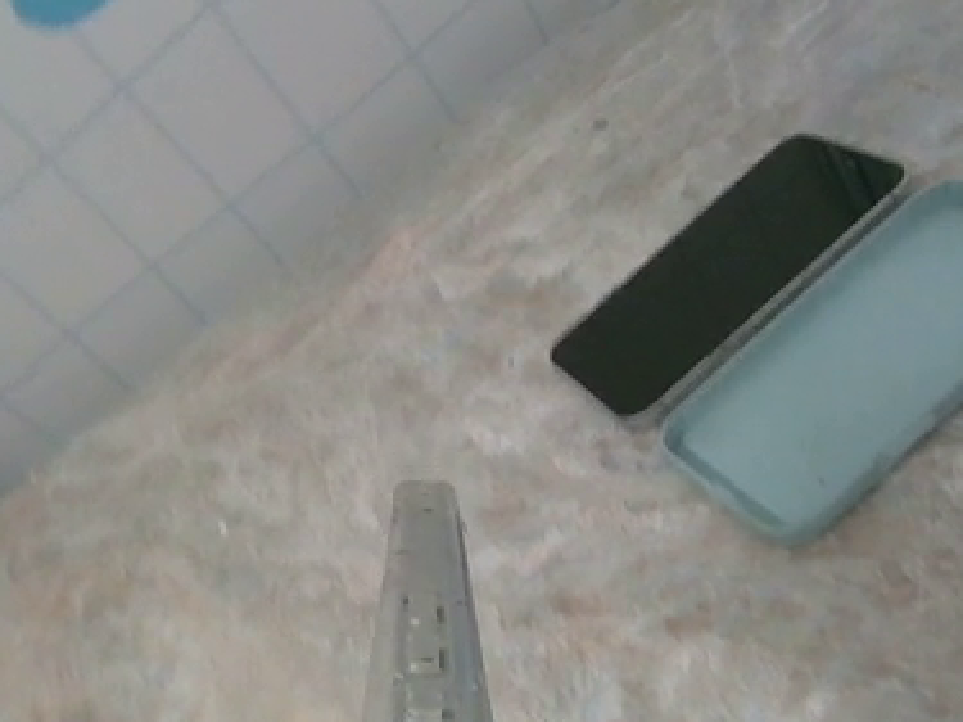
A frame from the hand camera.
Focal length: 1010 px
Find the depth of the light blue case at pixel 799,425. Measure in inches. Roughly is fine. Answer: approximately 14 inches
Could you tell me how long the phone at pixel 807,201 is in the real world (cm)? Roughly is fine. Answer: approximately 15 centimetres
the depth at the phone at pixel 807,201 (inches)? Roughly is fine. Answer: approximately 16 inches
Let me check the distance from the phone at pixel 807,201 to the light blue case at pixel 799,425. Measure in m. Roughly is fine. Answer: approximately 0.11 metres
